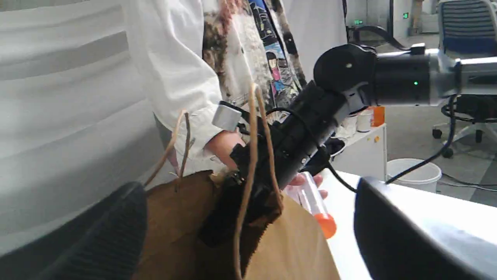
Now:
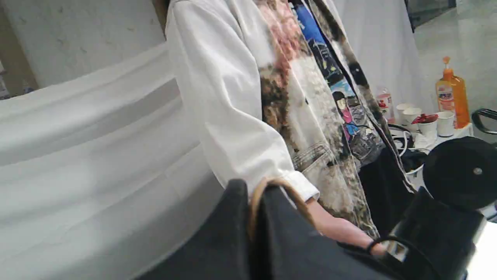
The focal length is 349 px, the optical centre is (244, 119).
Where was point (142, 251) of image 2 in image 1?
[63, 198]
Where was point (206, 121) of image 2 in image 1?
[148, 49]
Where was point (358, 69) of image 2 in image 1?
[290, 39]
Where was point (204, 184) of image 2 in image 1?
[137, 142]
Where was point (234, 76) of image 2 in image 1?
[180, 11]
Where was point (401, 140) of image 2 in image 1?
hidden
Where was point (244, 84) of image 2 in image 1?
[188, 21]
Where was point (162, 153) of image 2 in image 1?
[97, 104]
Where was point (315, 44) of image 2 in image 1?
[256, 7]
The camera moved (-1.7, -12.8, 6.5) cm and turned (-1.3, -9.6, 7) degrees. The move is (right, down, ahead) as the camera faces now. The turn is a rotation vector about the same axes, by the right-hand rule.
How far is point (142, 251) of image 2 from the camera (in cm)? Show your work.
In image 1: (63, 198)
Lens distortion: small
With the camera's turn undone = (63, 198) rotated by (1.3, 9.6, -7) degrees = (142, 201)
Disparity in y = 201 − 251 = -50 px
Pixels from centre = 201 − 119 = 82 px
Depth = (focal length × move down − pixels from centre × move ahead) ÷ disparity = (349 × (-12.8) − 82 × 6.5) ÷ (-50) = (-4467.2 − 533) ÷ (-50) = -5000.2 ÷ (-50) = 100.0 cm
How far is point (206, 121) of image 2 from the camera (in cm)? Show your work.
In image 1: (148, 49)
Lens distortion: small
With the camera's turn undone = (148, 49) rotated by (1.3, 9.6, -7) degrees = (200, 52)
Disparity in y = 52 − 121 = -69 px
Pixels from centre = 52 − 119 = -67 px
Depth = (focal length × move down − pixels from centre × move ahead) ÷ disparity = (349 × (-12.8) − (-67) × 6.5) ÷ (-69) = (-4467.2 − (-435.5)) ÷ (-69) = -4031.7 ÷ (-69) = 58.4 cm
